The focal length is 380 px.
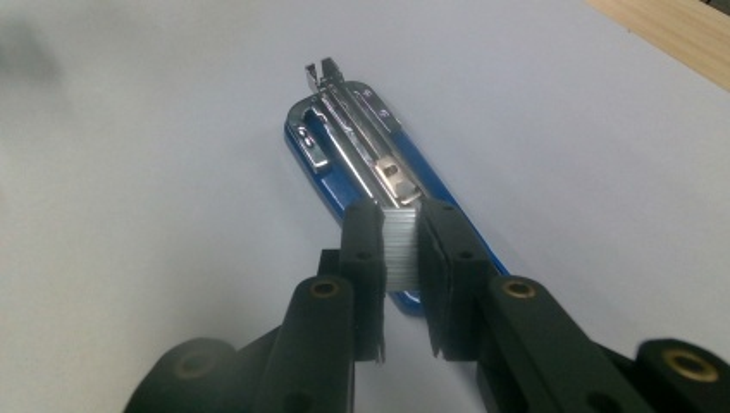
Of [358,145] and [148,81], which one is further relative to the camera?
[148,81]

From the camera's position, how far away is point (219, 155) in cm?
21.6

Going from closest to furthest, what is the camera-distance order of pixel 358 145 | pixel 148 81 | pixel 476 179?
pixel 358 145 < pixel 476 179 < pixel 148 81

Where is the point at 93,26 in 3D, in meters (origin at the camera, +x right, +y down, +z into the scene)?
(-0.205, -0.136, 0.282)

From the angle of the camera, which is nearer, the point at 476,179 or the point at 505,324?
the point at 505,324

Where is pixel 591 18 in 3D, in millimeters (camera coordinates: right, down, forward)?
(156, -129, 255)

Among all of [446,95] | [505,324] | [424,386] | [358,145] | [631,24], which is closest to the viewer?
[505,324]

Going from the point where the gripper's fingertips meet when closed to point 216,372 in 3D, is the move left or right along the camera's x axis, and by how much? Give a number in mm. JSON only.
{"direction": "left", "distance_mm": 30}

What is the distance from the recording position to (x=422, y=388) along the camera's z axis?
154mm

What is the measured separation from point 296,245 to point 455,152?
0.329ft

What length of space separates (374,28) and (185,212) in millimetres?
177

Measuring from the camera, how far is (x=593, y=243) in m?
0.179

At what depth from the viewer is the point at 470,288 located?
0.239 ft

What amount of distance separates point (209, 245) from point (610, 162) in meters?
0.216

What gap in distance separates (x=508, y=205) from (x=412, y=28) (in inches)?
5.81

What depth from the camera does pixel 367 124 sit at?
0.595 ft

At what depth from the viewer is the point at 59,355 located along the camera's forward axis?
168 mm

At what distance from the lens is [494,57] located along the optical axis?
24.2 centimetres

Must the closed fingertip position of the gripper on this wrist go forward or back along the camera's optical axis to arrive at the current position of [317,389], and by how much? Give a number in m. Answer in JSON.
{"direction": "back", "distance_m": 0.065}

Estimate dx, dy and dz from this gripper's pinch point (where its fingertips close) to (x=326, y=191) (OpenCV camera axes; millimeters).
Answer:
(-28, -14, 78)

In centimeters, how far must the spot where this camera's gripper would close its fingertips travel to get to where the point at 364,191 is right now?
6.8

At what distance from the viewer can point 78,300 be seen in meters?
0.180

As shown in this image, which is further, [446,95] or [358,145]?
[446,95]

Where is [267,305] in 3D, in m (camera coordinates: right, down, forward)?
(-0.045, 0.046, 0.173)

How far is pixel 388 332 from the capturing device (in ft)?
0.541

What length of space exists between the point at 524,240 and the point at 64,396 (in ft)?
0.716

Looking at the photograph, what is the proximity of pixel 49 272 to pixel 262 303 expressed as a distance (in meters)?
0.113
